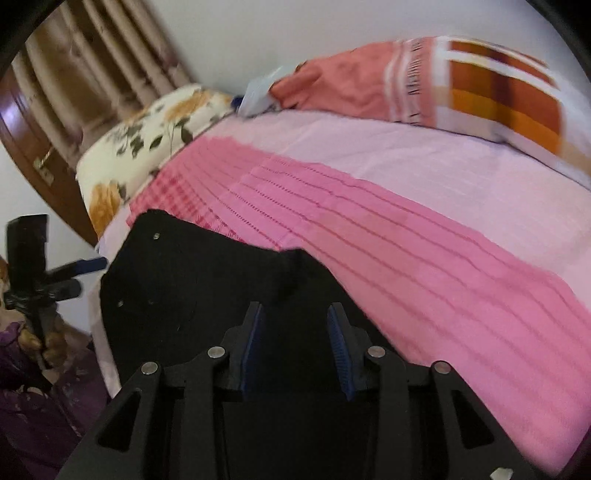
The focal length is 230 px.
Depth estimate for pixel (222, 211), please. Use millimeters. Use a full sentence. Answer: The distance between the lens and pixel (222, 211) is 281 millimeters.
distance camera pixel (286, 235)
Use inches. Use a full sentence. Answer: The camera sees pixel (286, 235) at a depth of 8.4 inches.
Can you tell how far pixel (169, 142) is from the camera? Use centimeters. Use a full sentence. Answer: The camera is separated from pixel (169, 142) by 52.2 centimeters.
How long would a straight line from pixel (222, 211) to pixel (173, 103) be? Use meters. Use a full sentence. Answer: The distance separating pixel (222, 211) and pixel (173, 103) is roughly 0.635 meters.
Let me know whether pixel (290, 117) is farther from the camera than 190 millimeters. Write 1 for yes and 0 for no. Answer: 1
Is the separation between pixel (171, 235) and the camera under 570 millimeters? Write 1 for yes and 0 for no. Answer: 1
